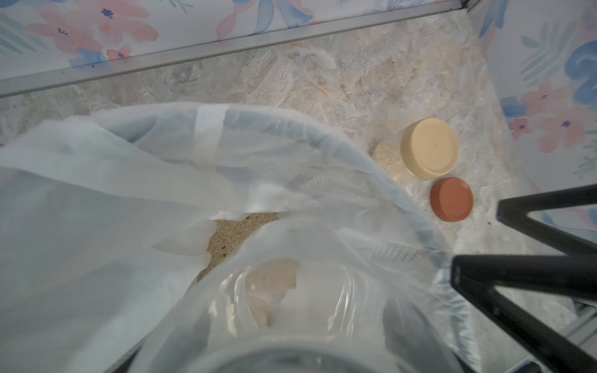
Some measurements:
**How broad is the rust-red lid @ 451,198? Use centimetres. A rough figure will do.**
9 cm, roughly.

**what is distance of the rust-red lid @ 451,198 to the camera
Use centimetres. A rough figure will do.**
40 cm or so.

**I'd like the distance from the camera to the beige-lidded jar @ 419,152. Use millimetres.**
Estimated at 291 mm.

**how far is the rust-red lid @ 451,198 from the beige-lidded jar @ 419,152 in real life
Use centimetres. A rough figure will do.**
It's about 18 cm.

